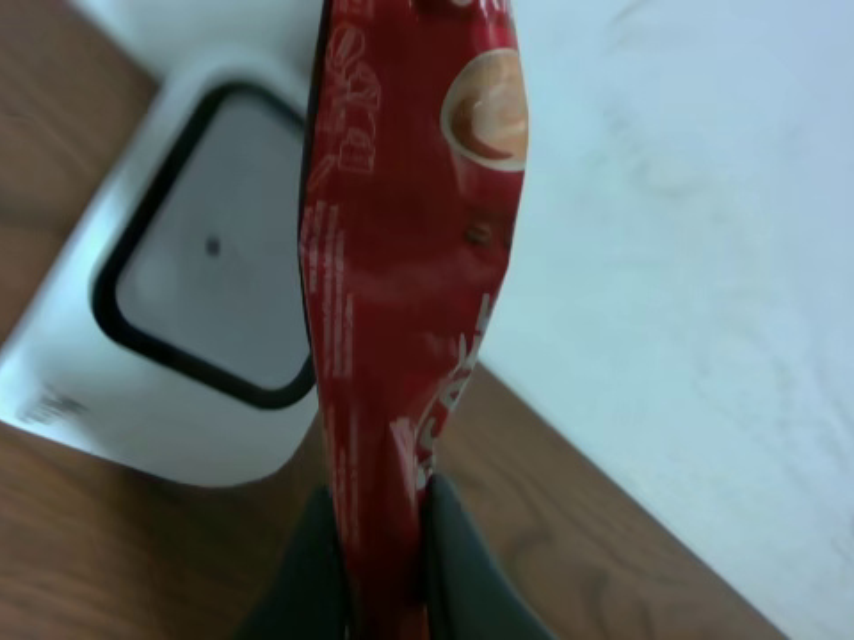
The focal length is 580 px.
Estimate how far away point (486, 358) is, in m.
0.34
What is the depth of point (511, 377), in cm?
35.2
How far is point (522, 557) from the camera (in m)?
0.35
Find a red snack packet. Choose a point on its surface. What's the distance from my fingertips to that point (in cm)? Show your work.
Where the fingertips would meet: pixel (368, 529), depth ≈ 9.5 cm
Red snack packet: pixel (417, 105), depth ≈ 8.2 cm
Forward = object depth - fingertip depth = 8.2 - 9.5 = -1.3 cm
Right of the fingertips ≈ 0.7 cm
Down from the fingertips ≈ -6.5 cm
Distance = √(forward² + right² + down²) = √((-1.3)² + 0.7² + (-6.5)²) = 6.7 cm
